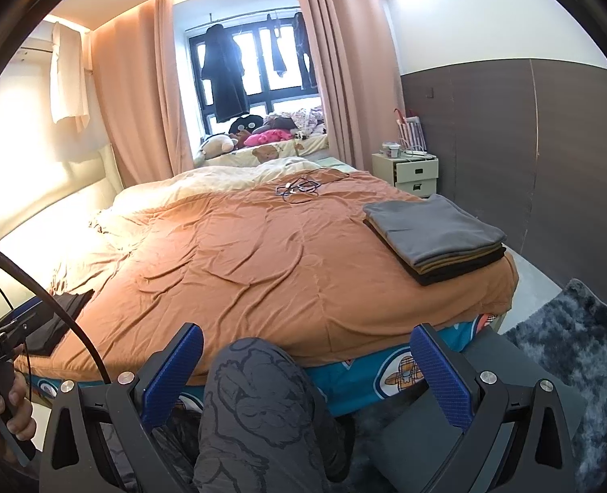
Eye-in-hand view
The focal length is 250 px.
> Could you work out the distance between the point at [491, 109] and the point at [423, 85]?
Options: 6 cm | 62 cm | 28 cm | 13 cm
62 cm
> Could you work out the distance between the point at [441, 100] and the point at [448, 167]?
Options: 53 cm | 27 cm | 14 cm | 103 cm
53 cm
> Could you work out the distance between the point at [473, 199] and the point at [472, 95]?
Options: 204 cm | 75 cm | 45 cm | 123 cm
75 cm
> how much deeper in the frame is the point at [441, 100] than the point at [491, 109]
Options: 34 cm | 65 cm
34 cm
> Compute the depth of the point at [472, 95] in camera coordinates.
Options: 73 cm | 180 cm | 115 cm
115 cm
> Is it the point at [448, 167] or the point at [439, 69] that's closer to the camera?
Options: the point at [448, 167] | the point at [439, 69]
the point at [439, 69]
> depth from camera for the point at [423, 85]
Options: 260 cm | 150 cm
150 cm
